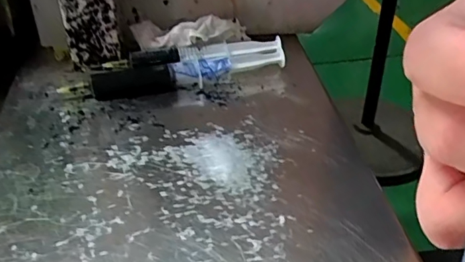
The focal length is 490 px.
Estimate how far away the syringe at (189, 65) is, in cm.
38.3
